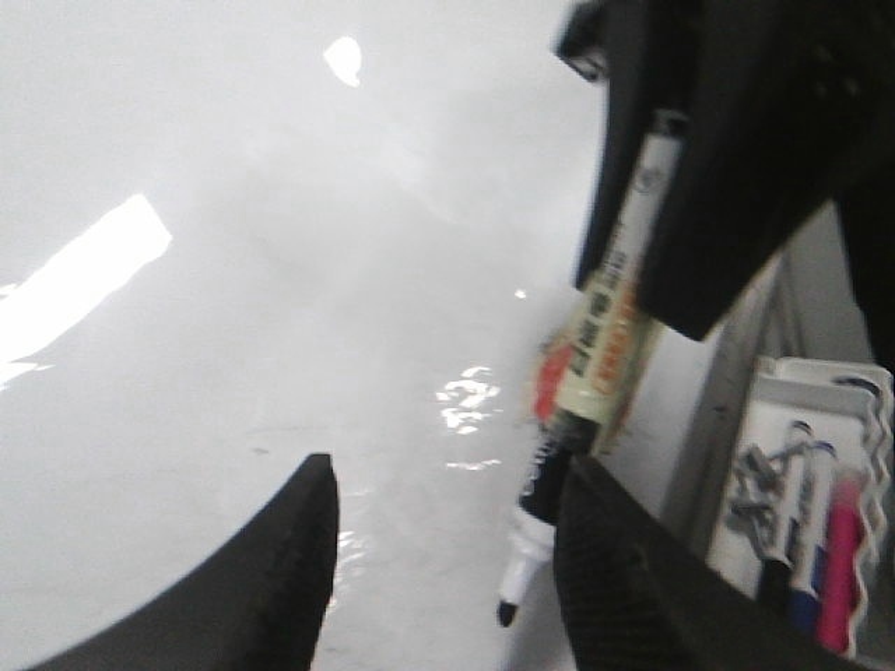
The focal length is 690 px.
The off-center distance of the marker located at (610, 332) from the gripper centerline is 0.04 m right.
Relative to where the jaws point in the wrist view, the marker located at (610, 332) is 0.01 m up.
